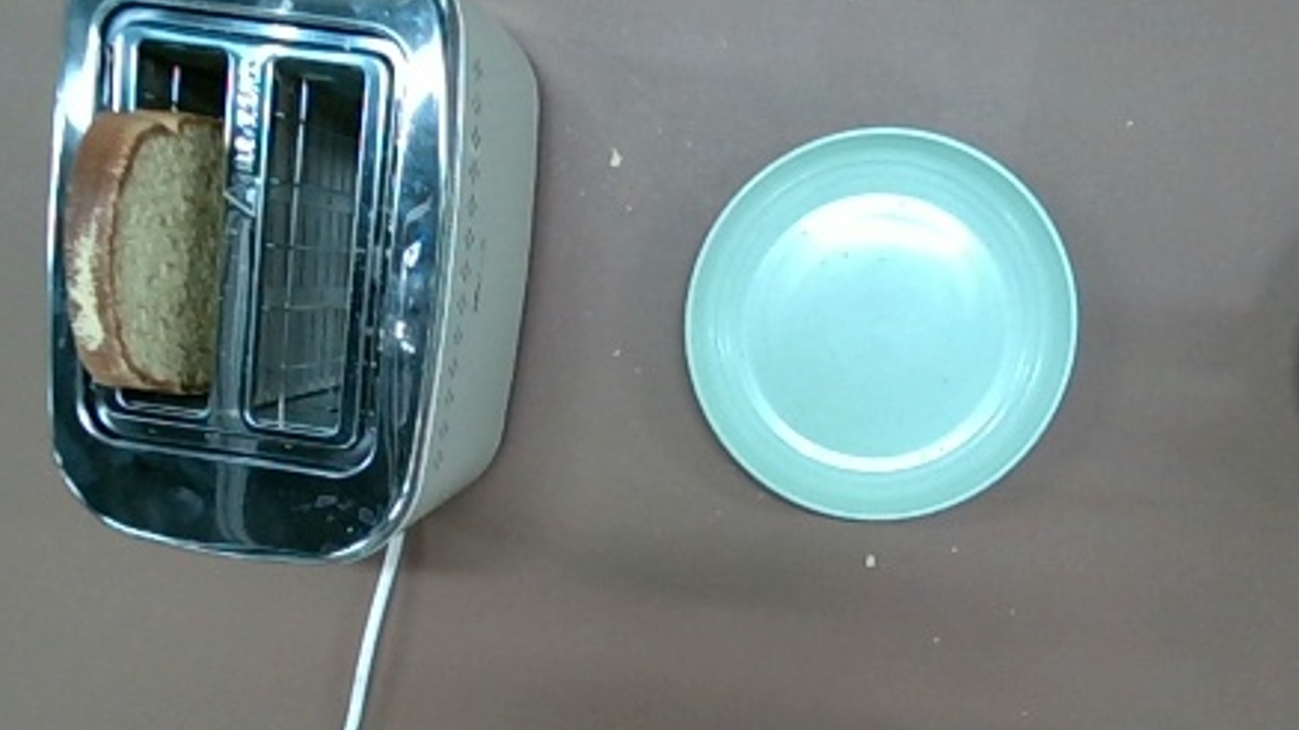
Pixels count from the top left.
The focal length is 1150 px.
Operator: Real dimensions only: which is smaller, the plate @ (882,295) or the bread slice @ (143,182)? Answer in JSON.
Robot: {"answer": "bread slice"}
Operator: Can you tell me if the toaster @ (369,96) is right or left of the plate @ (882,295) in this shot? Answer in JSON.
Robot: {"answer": "left"}
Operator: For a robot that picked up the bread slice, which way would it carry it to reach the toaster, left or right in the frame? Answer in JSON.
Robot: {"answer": "right"}
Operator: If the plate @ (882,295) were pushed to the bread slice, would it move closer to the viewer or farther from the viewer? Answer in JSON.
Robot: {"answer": "closer"}
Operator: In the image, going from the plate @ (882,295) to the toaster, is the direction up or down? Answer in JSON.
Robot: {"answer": "up"}
